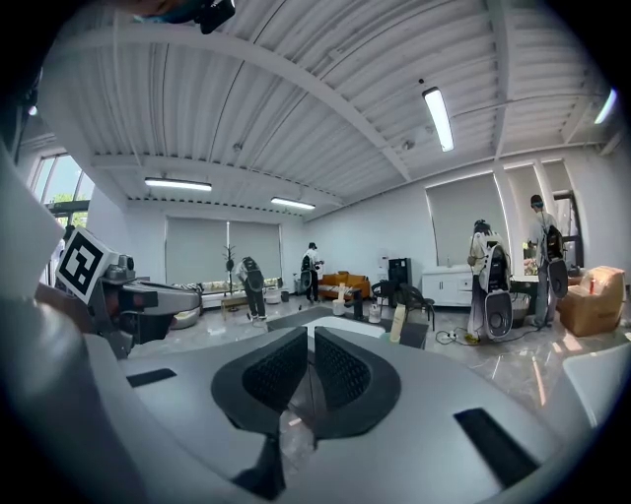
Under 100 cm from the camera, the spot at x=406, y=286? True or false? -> false
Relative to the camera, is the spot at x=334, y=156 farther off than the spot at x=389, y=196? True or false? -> false
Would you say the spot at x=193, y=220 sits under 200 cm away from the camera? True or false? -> false
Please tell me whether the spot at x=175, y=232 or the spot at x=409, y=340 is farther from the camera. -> the spot at x=175, y=232
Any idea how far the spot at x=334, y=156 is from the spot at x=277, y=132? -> about 103 cm
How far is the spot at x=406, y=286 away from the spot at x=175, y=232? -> about 523 cm
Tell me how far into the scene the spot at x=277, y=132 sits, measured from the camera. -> about 166 cm
